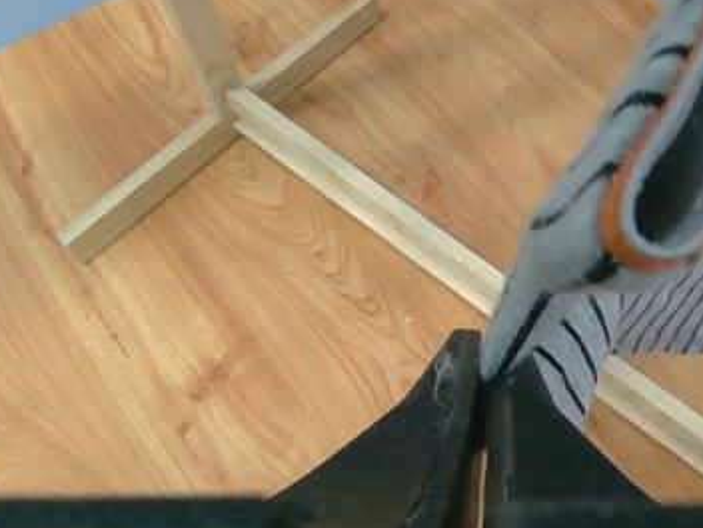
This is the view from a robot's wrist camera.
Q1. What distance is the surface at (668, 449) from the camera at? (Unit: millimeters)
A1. Looks like 458 millimeters.

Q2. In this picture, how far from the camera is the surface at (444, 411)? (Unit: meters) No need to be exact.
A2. The camera is 0.10 meters from the surface at (444, 411).

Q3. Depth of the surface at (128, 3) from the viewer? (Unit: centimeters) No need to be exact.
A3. Somewhere near 69 centimeters.

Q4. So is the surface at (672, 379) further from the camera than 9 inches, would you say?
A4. yes

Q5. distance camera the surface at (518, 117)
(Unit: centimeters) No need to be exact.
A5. Its depth is about 59 centimeters.

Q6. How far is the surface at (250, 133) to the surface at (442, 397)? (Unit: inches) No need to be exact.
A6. ~19 inches

